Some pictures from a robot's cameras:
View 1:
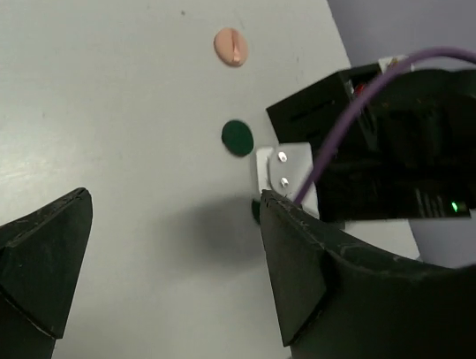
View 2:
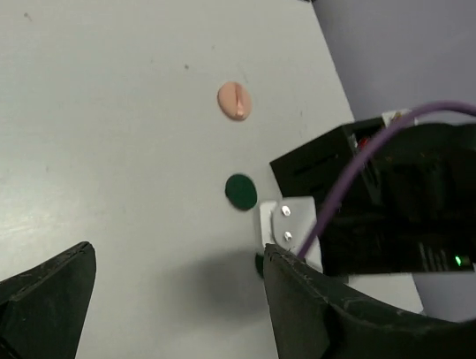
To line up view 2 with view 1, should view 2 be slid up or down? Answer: Up.
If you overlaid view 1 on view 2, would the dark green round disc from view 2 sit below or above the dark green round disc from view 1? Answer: Below.
